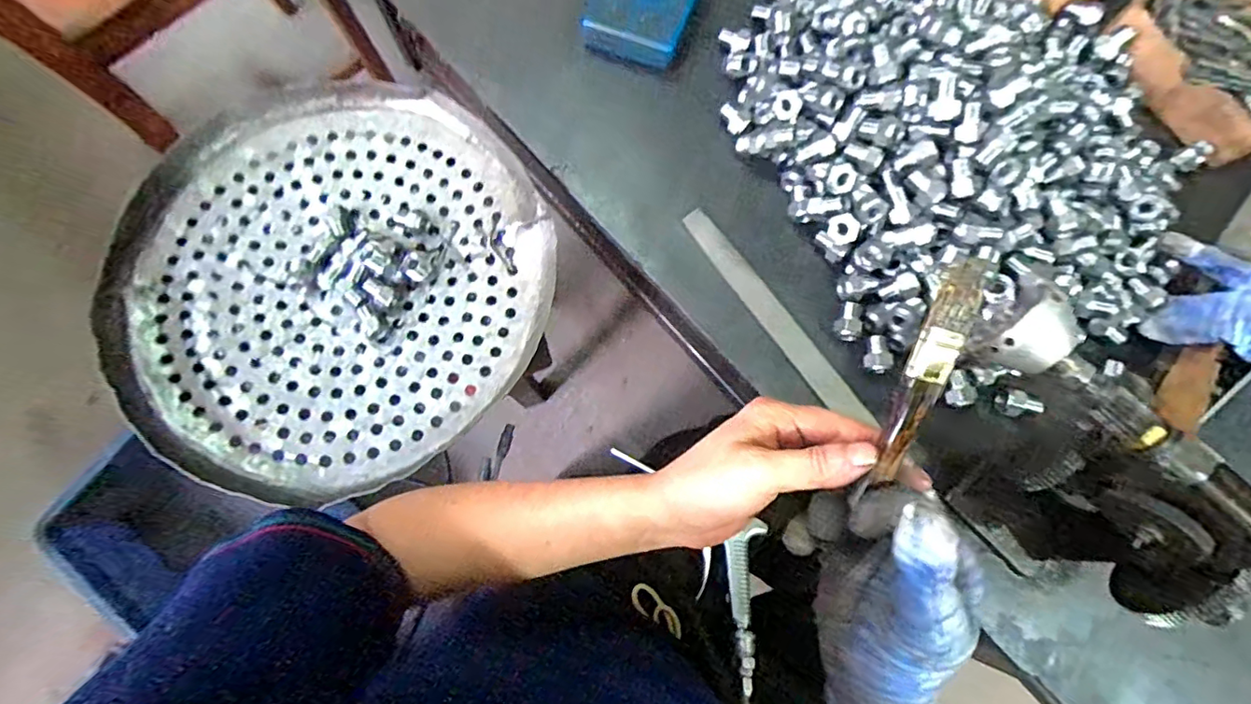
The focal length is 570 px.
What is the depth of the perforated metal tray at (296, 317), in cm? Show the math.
Opposite edges: (94, 292), (552, 292)
True span ≈ 41.8 cm
Span in pixels = 552 − 94 = 458 px
Distance from the camera = focal length × true span ÷ span in pixels = 570 × 41.8 ÷ 458 = 52.0 cm
